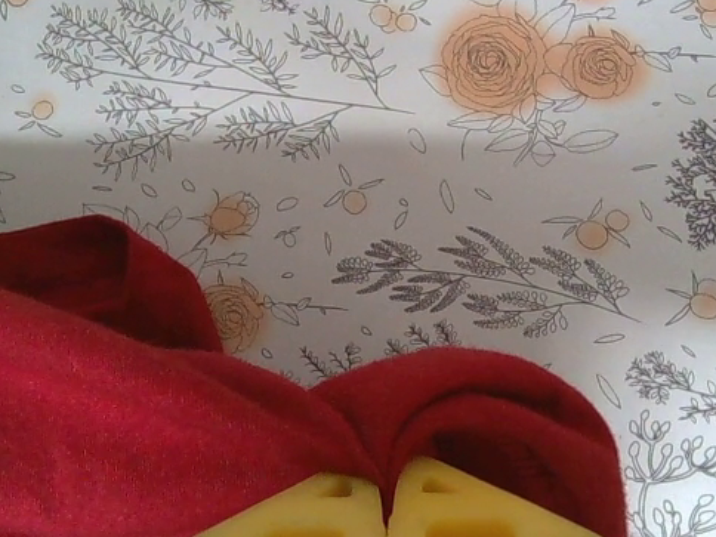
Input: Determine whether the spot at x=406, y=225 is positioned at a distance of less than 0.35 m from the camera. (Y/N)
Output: Y
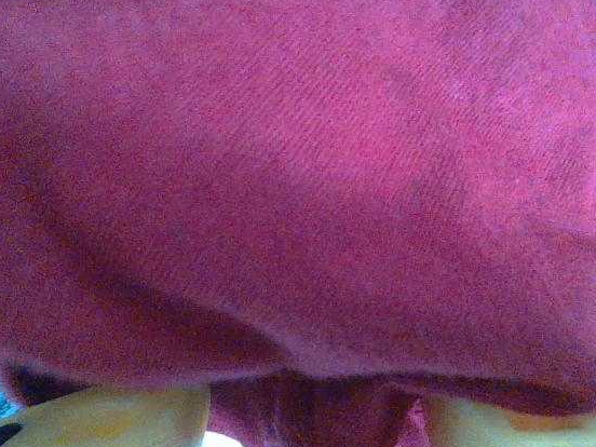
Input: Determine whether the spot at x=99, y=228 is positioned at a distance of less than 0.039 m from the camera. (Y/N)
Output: N
